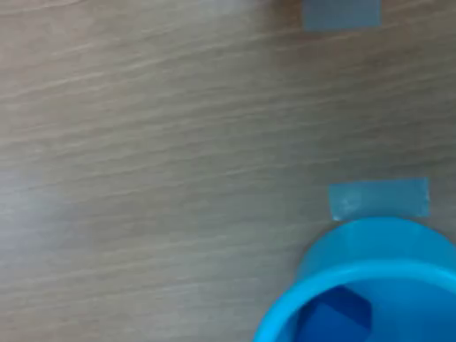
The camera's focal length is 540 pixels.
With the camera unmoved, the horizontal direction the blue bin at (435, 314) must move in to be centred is left.
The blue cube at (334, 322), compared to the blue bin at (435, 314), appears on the left side in the image.
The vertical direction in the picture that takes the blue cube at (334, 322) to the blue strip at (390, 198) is up.
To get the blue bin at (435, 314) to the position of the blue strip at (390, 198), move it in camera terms 0.02 meters to the left, 0.05 meters up and 0.01 meters back.
